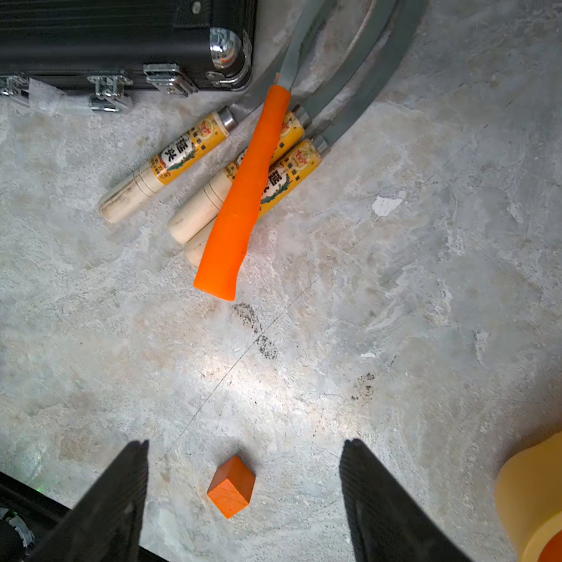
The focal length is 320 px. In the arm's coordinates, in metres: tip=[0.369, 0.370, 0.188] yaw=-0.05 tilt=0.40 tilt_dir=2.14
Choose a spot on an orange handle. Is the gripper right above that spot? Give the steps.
Orange handle: at (237, 217)
Spot straight below the gripper: (291, 310)
Error right in the picture ≈ -0.037 m
Error up in the picture ≈ 0.071 m
Picture right, in the arm's axes = (cos(yaw), sin(yaw)) = (cos(-0.05), sin(-0.05)) = (0.999, -0.050)
Picture up, in the arm's axes = (-sin(yaw), cos(yaw)) = (0.050, 0.999)
Move = error right * picture right + error up * picture up = -0.037 * (0.999, -0.050) + 0.071 * (0.050, 0.999) = (-0.033, 0.073) m
Target = tip + move = (0.369, 0.370) + (-0.033, 0.073) = (0.336, 0.443) m
Distance to move = sqrt((-0.033)^2 + 0.073^2) = 0.080 m
Lined up (within 0.02 m)? 0.080 >= 0.02, so no
